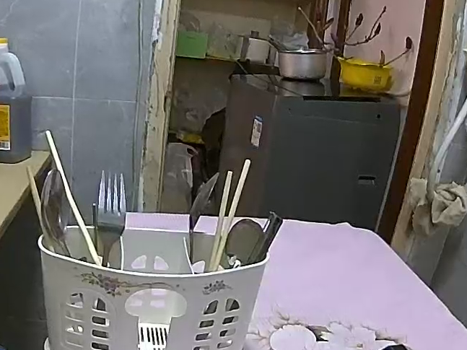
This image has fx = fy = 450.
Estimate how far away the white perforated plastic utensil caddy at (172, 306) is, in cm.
37.9
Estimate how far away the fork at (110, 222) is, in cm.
41.0
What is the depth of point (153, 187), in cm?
102.0
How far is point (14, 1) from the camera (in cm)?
79.4
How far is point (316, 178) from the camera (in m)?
1.435
